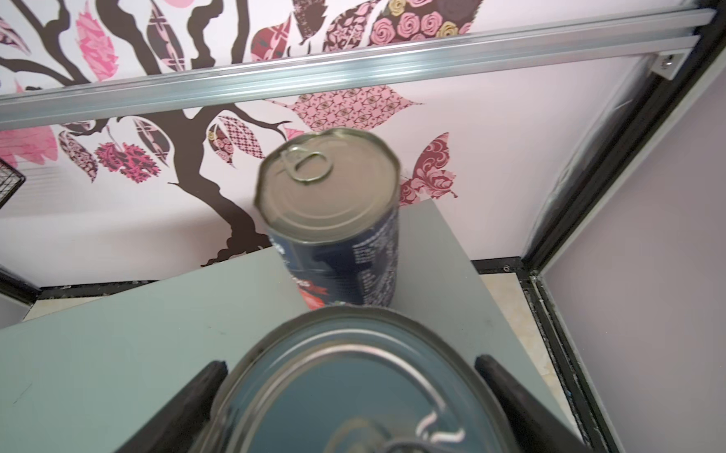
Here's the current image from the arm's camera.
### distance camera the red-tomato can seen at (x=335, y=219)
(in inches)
4.8

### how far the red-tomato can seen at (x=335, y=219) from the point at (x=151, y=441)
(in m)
0.084

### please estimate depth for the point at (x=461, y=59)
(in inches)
11.7

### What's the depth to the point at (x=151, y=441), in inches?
2.4

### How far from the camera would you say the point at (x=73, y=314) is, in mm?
220

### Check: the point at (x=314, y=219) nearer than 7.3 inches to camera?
yes

